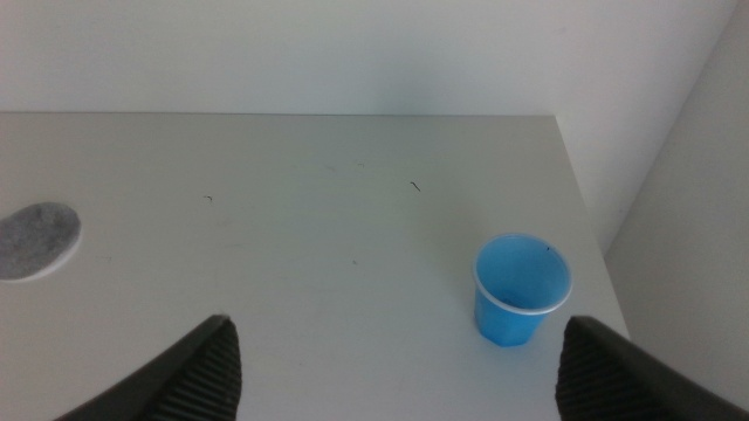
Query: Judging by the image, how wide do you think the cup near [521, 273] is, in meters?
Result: 0.067m
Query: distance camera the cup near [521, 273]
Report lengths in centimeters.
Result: 43.1cm
